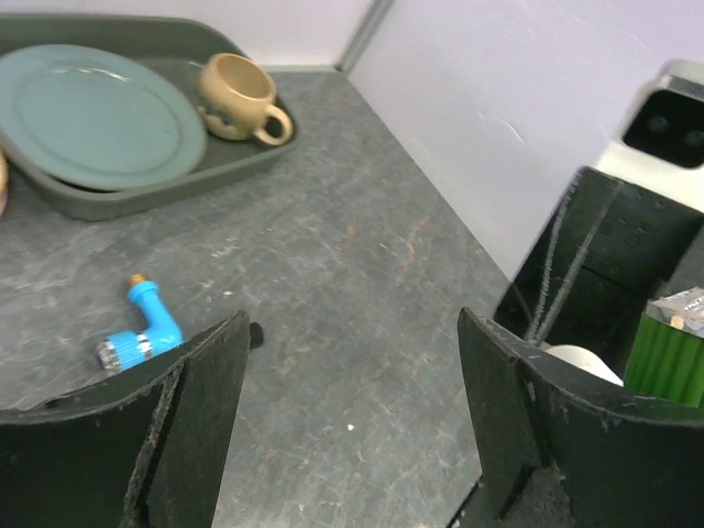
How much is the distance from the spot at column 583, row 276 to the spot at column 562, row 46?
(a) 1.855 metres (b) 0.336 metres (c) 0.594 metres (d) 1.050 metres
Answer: c
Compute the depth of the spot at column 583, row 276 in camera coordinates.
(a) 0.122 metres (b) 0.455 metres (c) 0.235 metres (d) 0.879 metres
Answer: c
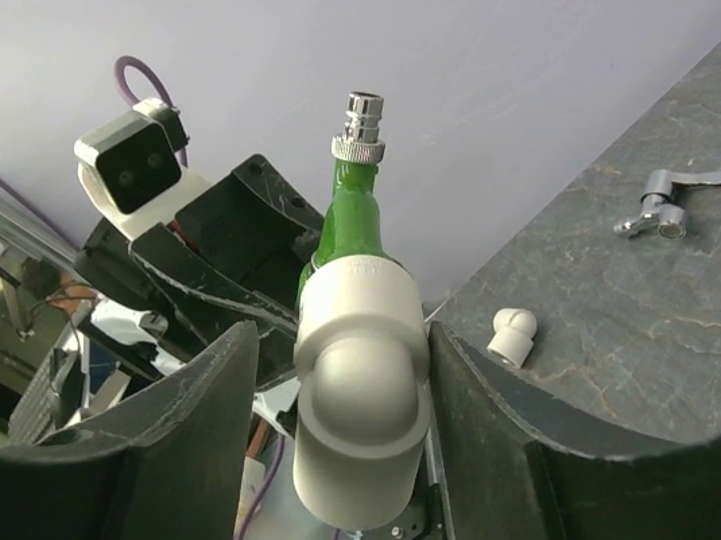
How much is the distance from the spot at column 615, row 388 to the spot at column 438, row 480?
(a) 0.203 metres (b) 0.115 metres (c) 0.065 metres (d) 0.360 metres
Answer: a
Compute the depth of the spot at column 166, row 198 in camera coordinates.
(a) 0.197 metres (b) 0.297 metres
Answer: b
